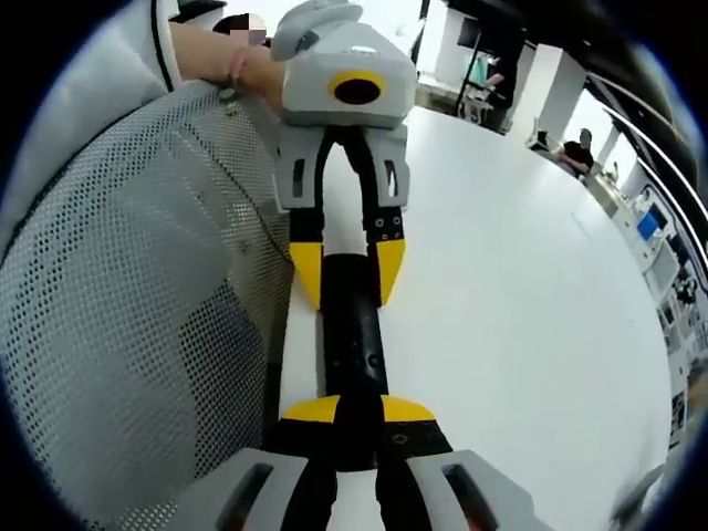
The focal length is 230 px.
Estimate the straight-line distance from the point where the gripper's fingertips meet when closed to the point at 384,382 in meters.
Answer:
0.01

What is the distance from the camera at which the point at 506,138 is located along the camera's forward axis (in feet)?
1.99

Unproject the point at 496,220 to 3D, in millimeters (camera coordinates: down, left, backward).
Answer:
(-82, -187, -263)

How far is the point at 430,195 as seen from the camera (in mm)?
270

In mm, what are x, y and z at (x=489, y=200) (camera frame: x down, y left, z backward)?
(-121, -199, -291)

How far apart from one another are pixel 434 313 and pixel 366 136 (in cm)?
14.0

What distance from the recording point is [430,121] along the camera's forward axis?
1.637ft

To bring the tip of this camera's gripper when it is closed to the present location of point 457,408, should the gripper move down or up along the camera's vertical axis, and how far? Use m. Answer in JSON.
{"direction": "down", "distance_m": 0.034}

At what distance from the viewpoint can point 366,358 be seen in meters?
0.14

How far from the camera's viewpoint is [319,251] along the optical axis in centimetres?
15.2

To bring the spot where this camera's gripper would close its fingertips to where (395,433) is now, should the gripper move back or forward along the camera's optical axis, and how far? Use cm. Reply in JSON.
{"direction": "back", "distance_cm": 5.8}

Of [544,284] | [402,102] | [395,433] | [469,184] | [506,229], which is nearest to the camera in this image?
[395,433]

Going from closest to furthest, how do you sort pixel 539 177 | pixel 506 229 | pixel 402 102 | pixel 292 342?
pixel 402 102 → pixel 292 342 → pixel 506 229 → pixel 539 177

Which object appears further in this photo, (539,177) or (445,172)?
(539,177)

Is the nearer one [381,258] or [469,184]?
[381,258]

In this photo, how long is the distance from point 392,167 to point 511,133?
356.9 centimetres

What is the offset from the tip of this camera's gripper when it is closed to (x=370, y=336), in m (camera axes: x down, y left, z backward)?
(-0.019, 0.002, -0.022)

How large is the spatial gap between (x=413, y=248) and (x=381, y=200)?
78 millimetres

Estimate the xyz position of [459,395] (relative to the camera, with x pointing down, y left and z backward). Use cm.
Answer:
(8.1, -7.4, -14.1)

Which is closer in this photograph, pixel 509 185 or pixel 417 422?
pixel 417 422

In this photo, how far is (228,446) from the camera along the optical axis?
0.360ft

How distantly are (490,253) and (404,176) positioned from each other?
0.15 metres

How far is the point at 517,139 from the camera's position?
85.98 inches

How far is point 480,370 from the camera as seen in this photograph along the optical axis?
0.501ft

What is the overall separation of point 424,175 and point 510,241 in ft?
0.49

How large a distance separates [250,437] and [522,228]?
1.285 feet

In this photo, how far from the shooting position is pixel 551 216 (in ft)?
1.04
